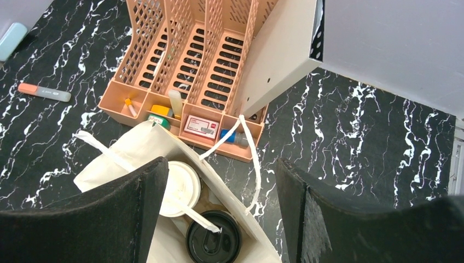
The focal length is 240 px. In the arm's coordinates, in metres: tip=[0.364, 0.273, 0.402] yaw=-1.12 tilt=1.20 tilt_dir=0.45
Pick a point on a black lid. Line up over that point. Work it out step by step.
Black lid: at (213, 247)
Going straight down, the gripper lands at: (223, 184)
Error right in the picture ~ -0.016 m
Error up in the picture ~ -0.080 m
Picture right, in the arm's axes = (cos(yaw), sin(yaw)) = (cos(-1.12), sin(-1.12)) = (0.436, -0.900)
Picture up, in the arm's axes = (-sin(yaw), cos(yaw)) = (0.900, 0.436)
Move = error right * picture right + error up * picture up = -0.016 * (0.436, -0.900) + (-0.080) * (0.900, 0.436) = (-0.079, -0.020) m
New position = tip + move = (0.364, 0.273) + (-0.079, -0.020) = (0.285, 0.253) m
Length of the move = sqrt((-0.079)**2 + (-0.020)**2) = 0.081 m
Lined up already (within 0.02 m)? 0.081 >= 0.02, so no
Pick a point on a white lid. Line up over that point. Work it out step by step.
White lid: at (183, 186)
Going straight down, the gripper lands at: (223, 184)
Error right in the picture ~ -0.065 m
Error up in the picture ~ 0.012 m
Picture right, in the arm's axes = (cos(yaw), sin(yaw)) = (cos(-1.12), sin(-1.12)) = (0.436, -0.900)
Picture up, in the arm's axes = (-sin(yaw), cos(yaw)) = (0.900, 0.436)
Move = error right * picture right + error up * picture up = -0.065 * (0.436, -0.900) + 0.012 * (0.900, 0.436) = (-0.018, 0.064) m
New position = tip + move = (0.364, 0.273) + (-0.018, 0.064) = (0.346, 0.337) m
Length of the move = sqrt((-0.018)**2 + 0.064**2) = 0.066 m
Lined up already (within 0.02 m)? 0.066 >= 0.02, so no
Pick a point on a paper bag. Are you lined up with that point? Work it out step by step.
Paper bag: at (147, 142)
Going straight down, the gripper lands at: (223, 184)
Error right in the picture ~ -0.097 m
Error up in the picture ~ 0.056 m
Picture right, in the arm's axes = (cos(yaw), sin(yaw)) = (cos(-1.12), sin(-1.12)) = (0.436, -0.900)
Picture up, in the arm's axes = (-sin(yaw), cos(yaw)) = (0.900, 0.436)
Move = error right * picture right + error up * picture up = -0.097 * (0.436, -0.900) + 0.056 * (0.900, 0.436) = (0.008, 0.112) m
New position = tip + move = (0.364, 0.273) + (0.008, 0.112) = (0.372, 0.385) m
Length of the move = sqrt(0.008**2 + 0.112**2) = 0.112 m
Lined up (within 0.02 m)? 0.112 >= 0.02, so no
